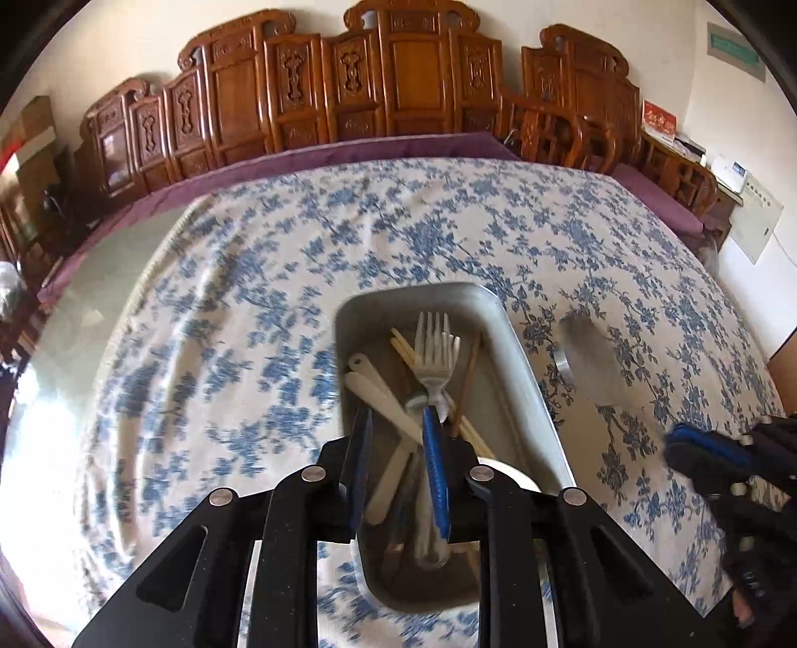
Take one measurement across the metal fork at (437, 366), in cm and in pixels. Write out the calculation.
True size ~ 3.1 cm
Edges: (414, 364), (453, 369)
Size in the image = sqrt((453 - 414)**2 + (369 - 364)**2) = 39 px
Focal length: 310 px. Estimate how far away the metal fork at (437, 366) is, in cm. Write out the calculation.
Distance = focal length * true size / size in the image = 310 * 3.1 / 39 = 24.6 cm
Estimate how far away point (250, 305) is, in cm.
29.7
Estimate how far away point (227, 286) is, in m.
0.319
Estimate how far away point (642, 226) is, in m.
0.416
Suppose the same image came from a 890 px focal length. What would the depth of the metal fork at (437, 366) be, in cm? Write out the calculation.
Distance = focal length * true size / size in the image = 890 * 3.1 / 39 = 70.7 cm
